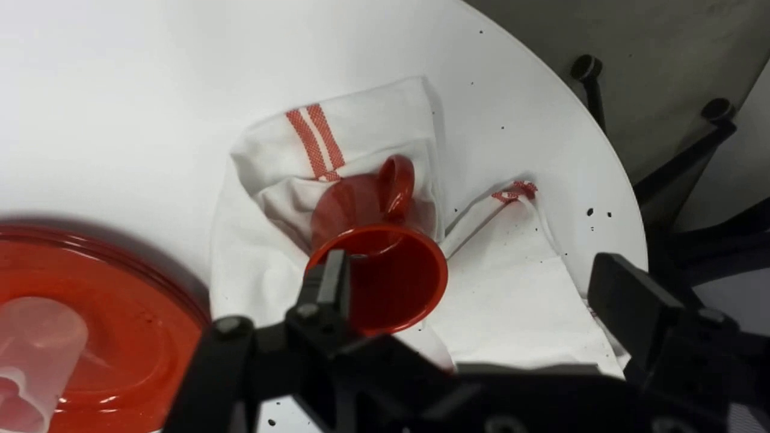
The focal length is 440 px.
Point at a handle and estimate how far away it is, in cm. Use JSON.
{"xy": [397, 172], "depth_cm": 28.0}
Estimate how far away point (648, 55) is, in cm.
114.6
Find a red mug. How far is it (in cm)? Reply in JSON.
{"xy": [367, 221], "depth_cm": 26.7}
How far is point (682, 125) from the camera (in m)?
1.266
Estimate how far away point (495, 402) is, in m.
0.079
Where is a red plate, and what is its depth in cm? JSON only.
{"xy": [145, 319], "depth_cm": 38.6}
